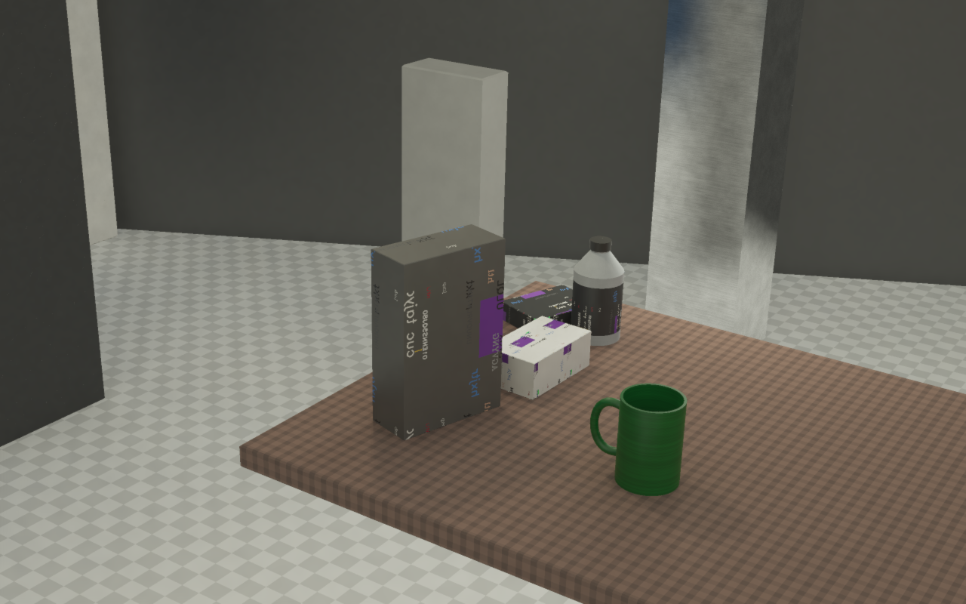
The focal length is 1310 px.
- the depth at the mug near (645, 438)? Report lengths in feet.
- Around 4.7 feet.
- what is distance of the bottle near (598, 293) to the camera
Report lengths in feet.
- Its depth is about 5.9 feet.
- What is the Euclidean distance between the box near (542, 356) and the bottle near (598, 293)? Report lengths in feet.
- The distance is about 0.6 feet.
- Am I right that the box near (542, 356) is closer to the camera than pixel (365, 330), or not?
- Yes
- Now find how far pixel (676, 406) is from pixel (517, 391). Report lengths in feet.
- I get 0.9 feet.
